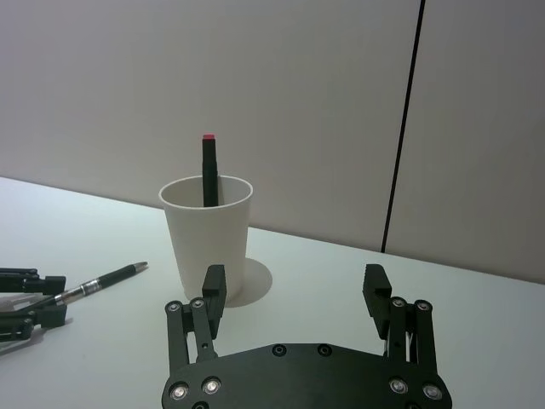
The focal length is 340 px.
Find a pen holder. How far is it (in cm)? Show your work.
Location: (209, 236)
Edges: (171, 237), (246, 237)
Size in pixels = 246 - 171 = 75 px
Real size ≈ 6.8 cm
Depth = focal length * real size / size in pixels = 340 * 6.8 / 75 = 30.8 cm
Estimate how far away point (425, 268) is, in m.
0.399
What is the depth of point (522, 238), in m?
0.369
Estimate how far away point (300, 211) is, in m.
0.461
